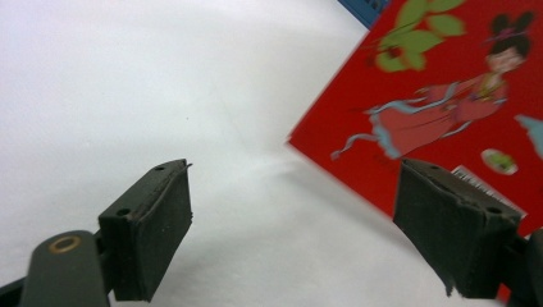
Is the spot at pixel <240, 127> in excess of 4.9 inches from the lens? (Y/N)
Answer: Y
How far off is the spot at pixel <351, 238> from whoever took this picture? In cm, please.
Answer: 15.2 centimetres
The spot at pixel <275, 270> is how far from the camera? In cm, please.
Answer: 12.5 centimetres
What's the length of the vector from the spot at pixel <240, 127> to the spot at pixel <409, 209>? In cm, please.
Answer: 11.4 centimetres
